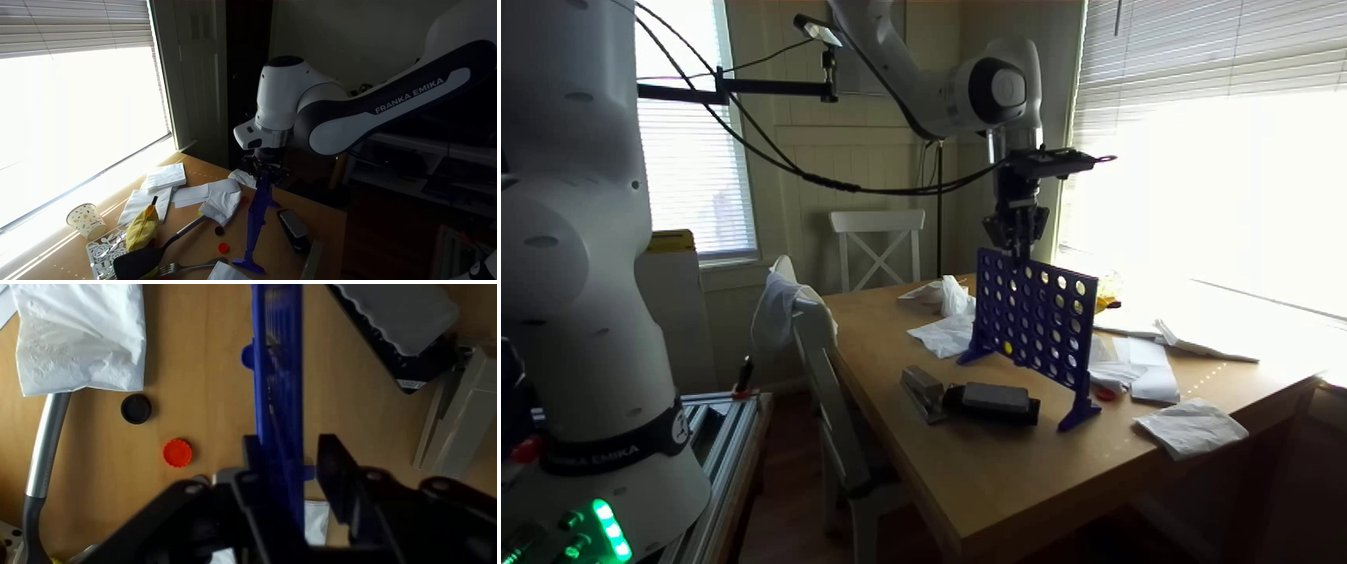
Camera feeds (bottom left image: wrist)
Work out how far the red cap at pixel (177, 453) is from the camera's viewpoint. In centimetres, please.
about 40.3 centimetres

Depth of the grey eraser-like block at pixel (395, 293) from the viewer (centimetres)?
about 32.9 centimetres

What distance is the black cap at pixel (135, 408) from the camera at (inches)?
about 15.2 inches

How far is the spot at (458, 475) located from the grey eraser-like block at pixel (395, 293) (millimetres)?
about 181 millimetres

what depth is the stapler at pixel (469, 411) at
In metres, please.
about 0.351 metres

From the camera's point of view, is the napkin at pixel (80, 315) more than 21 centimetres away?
yes

